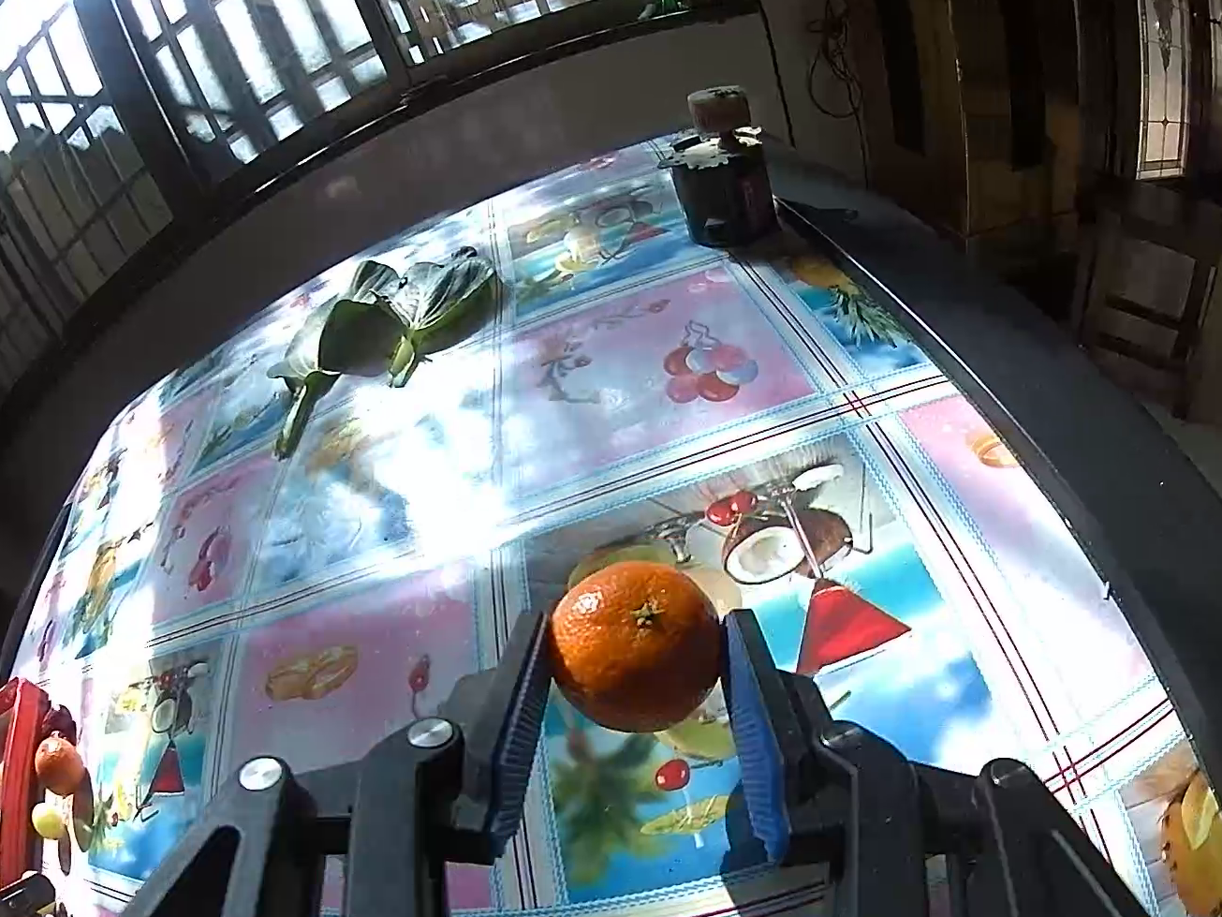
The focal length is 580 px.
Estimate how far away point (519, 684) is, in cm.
9.4
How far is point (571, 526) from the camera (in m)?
0.210
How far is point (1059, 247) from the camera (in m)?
1.071
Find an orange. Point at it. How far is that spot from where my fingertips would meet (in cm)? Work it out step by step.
Where the fingertips would meet: at (636, 641), depth ≈ 12.9 cm
Orange: at (636, 636), depth ≈ 10.7 cm
Forward = object depth - fingertip depth = 10.7 - 12.9 = -2.2 cm
Right of the fingertips ≈ 0.0 cm
Down from the fingertips ≈ -0.7 cm
Distance = sqrt(forward^2 + right^2 + down^2) = sqrt((-2.2)^2 + 0.0^2 + (-0.7)^2) = 2.3 cm
